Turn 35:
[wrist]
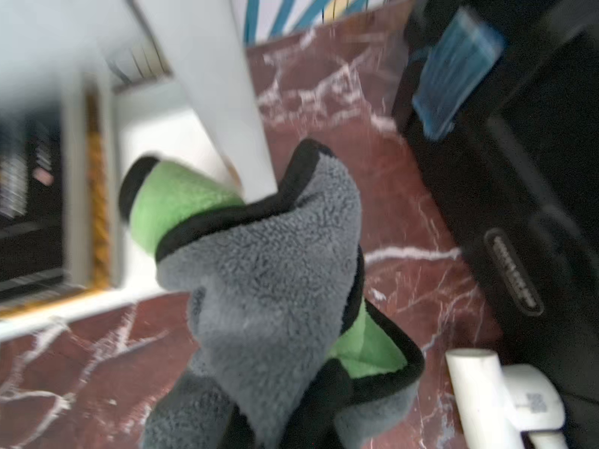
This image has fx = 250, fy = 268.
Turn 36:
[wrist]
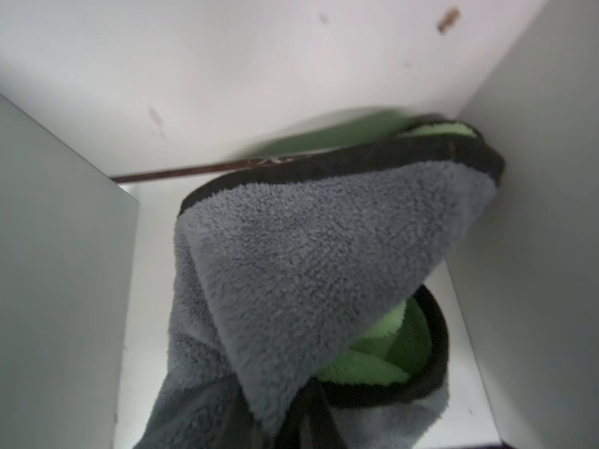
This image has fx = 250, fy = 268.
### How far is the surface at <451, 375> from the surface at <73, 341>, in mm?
I'd say 169 mm.

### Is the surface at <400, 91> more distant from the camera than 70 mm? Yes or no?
yes

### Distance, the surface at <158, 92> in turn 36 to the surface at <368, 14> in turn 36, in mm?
That's roughly 70 mm.

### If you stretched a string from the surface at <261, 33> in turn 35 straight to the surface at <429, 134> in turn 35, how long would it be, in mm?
approx 315 mm

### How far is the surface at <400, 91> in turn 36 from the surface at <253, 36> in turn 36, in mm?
roughly 59 mm

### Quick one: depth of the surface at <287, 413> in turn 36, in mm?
64 mm, roughly.

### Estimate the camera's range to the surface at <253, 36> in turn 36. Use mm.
About 73 mm.

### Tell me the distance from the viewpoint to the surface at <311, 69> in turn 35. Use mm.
It's 350 mm away.

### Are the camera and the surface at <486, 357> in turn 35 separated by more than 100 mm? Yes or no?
yes

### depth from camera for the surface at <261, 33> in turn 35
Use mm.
Depth: 390 mm.

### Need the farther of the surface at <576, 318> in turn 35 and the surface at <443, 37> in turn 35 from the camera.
The surface at <443, 37> in turn 35 is farther.

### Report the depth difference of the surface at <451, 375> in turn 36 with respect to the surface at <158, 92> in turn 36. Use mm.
Something like 47 mm.

